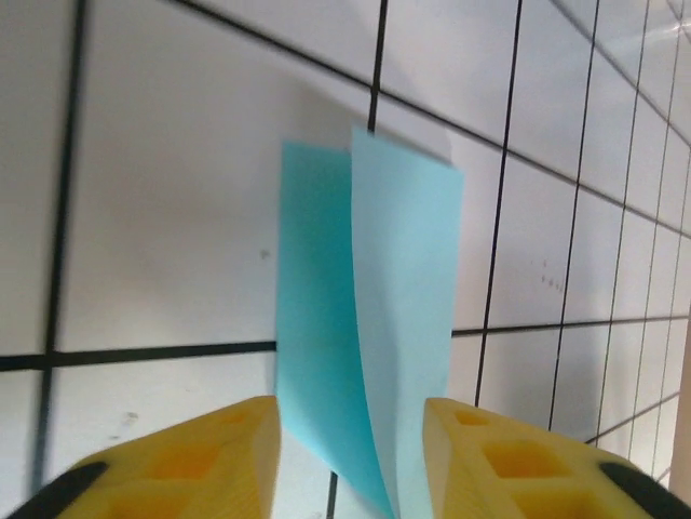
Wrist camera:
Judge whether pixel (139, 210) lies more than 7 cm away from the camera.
yes
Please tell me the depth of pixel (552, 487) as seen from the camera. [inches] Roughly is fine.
2 in
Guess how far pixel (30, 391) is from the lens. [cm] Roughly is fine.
10 cm
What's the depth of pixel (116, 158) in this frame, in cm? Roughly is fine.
11 cm
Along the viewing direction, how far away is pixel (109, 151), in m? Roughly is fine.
0.11 m
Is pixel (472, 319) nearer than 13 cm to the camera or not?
no
